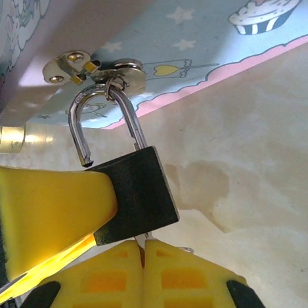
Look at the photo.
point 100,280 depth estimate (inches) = 3
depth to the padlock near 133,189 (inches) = 3
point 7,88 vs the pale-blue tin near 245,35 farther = point 7,88
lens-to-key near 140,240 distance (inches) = 3
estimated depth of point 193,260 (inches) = 3
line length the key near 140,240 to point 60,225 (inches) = 1
